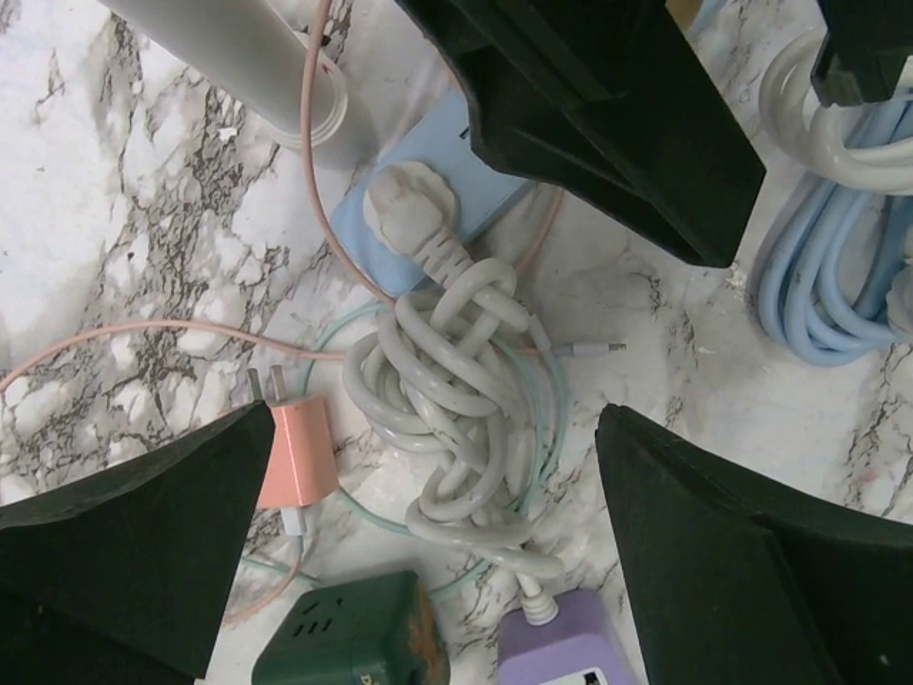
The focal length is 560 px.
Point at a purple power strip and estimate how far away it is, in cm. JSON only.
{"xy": [575, 650], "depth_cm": 21.7}
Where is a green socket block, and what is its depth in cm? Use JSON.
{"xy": [368, 631], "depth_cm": 21.3}
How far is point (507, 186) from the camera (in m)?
0.20
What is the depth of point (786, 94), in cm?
16.8
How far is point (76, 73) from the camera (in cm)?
25.0
